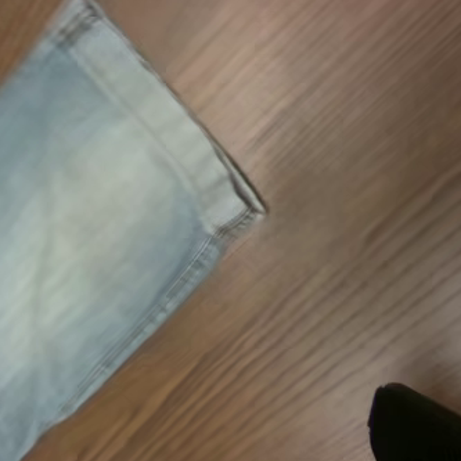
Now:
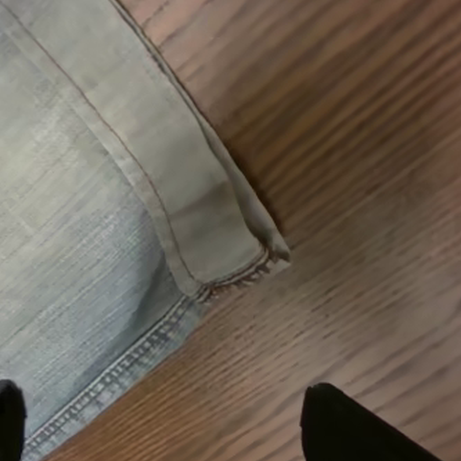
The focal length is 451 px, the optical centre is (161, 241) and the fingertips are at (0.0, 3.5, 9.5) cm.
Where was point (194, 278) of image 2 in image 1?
[212, 222]
